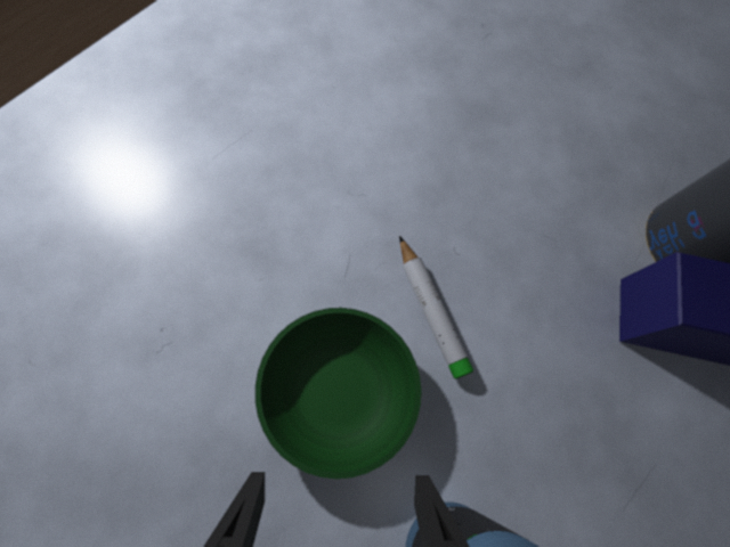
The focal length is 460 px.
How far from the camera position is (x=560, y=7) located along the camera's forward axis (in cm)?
37.1

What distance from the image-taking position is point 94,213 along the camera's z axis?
0.920 feet

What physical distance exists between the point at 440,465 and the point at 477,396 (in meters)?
0.044

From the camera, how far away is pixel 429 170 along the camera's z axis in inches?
12.29

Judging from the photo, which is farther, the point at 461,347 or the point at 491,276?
the point at 491,276

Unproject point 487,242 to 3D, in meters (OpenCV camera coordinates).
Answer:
(0.080, -0.020, 0.299)

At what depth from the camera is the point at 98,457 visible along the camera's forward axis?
23.9 cm

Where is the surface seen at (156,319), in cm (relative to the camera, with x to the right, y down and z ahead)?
(-12.1, 2.7, 26.4)

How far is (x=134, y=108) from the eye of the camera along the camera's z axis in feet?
1.005

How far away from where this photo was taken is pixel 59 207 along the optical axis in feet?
0.918

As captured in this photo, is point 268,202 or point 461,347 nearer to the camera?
point 461,347

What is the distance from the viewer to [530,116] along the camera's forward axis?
0.334m

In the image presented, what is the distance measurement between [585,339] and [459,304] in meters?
0.080

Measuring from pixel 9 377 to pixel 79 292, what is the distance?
56mm

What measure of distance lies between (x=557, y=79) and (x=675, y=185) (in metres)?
0.114

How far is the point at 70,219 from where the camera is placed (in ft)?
0.912
